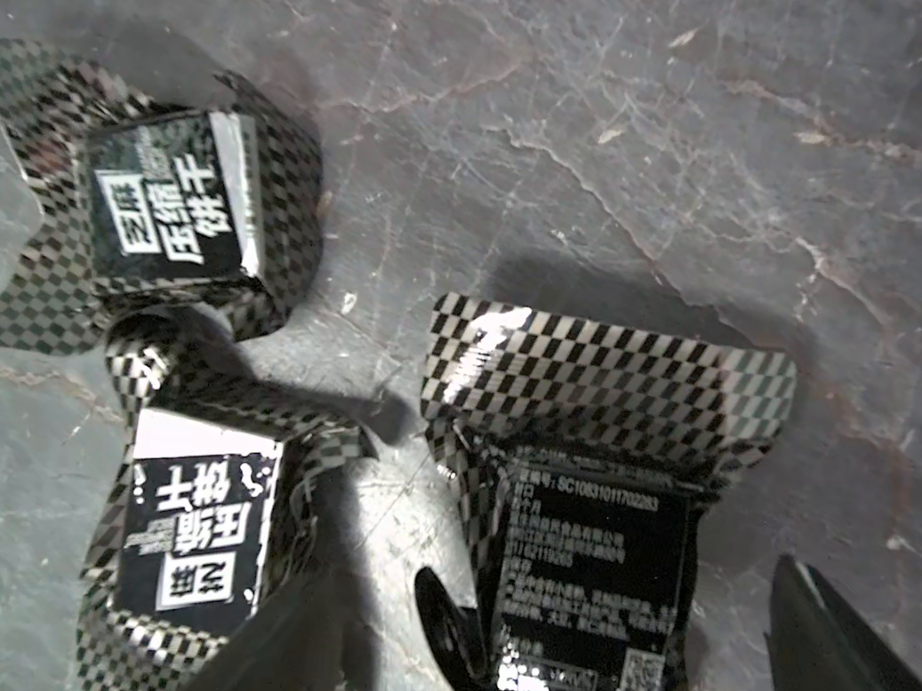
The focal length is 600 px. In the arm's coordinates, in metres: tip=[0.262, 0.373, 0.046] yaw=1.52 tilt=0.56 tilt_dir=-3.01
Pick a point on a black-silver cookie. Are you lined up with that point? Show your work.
Black-silver cookie: pixel (581, 506)
Spot straight below the gripper: (556, 585)
Offset right in the image ≈ 0.004 m
Offset up in the image ≈ 0.013 m
Image right, in the arm's axes = (cos(yaw), sin(yaw)) = (cos(1.52), sin(1.52)) = (0.051, 0.999)
Image up, in the arm's axes = (-sin(yaw), cos(yaw)) = (-0.999, 0.051)
Move = offset right × image right + offset up × image up = 0.004 × (0.051, 0.999) + 0.013 × (-0.999, 0.051) = (-0.013, 0.005) m
Goal = tip + move = (0.262, 0.373) + (-0.013, 0.005) = (0.249, 0.378) m
Length of the move = √((-0.013)² + 0.005²) = 0.014 m
Lined up (within 0.02 m)? 0.014 < 0.02, so yes
